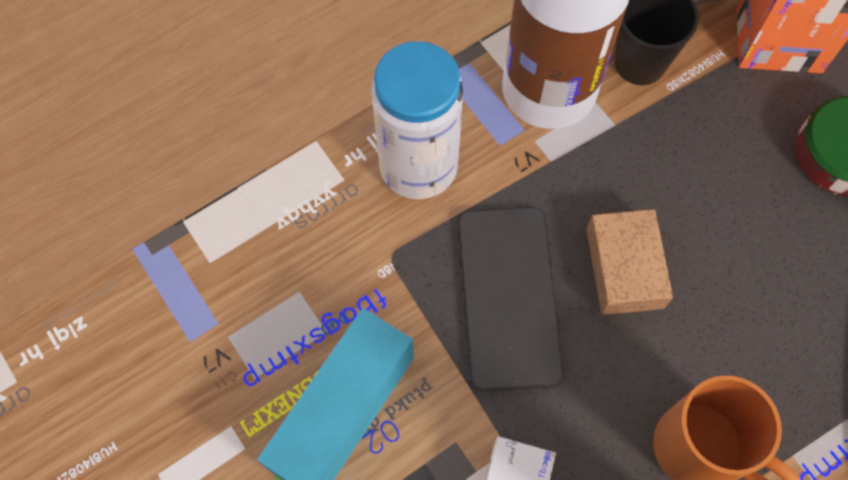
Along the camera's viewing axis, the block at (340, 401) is 72 centimeters out.
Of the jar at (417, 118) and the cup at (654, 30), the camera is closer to the jar.
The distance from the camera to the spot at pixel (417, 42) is 73 centimeters.
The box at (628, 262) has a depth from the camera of 79 centimeters.
